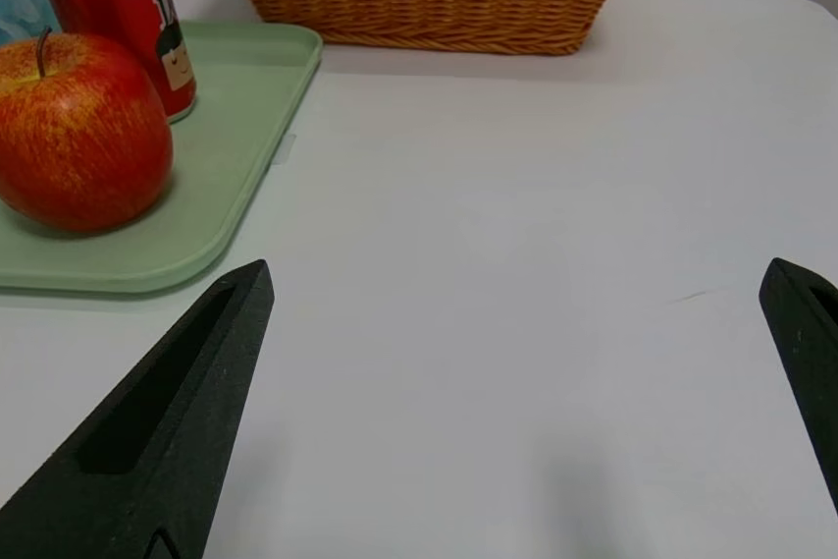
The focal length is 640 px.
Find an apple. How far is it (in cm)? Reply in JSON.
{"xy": [50, 100], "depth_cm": 23.9}
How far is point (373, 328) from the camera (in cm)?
24.8
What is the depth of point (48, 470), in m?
0.072
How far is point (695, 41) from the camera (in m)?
0.466
